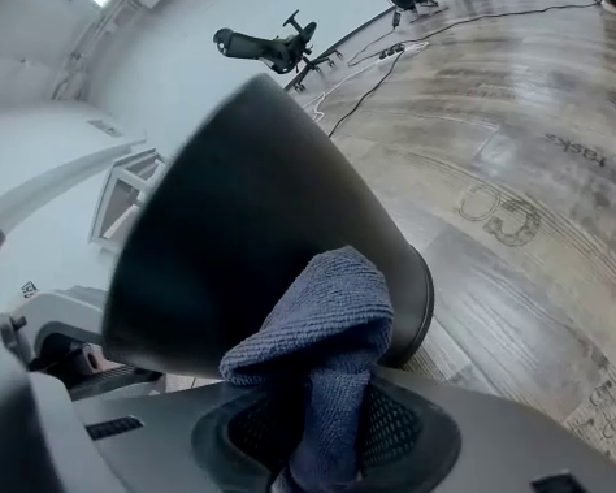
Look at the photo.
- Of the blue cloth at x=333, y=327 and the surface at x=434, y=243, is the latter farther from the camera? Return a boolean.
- true
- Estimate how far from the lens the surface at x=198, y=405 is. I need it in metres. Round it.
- ~0.05 metres
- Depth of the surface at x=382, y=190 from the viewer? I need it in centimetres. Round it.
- ~34 centimetres
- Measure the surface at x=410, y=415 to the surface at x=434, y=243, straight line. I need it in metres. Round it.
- ~0.24 metres
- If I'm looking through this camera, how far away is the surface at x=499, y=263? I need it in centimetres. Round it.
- ~16 centimetres
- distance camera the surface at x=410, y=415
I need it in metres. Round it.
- ~0.05 metres
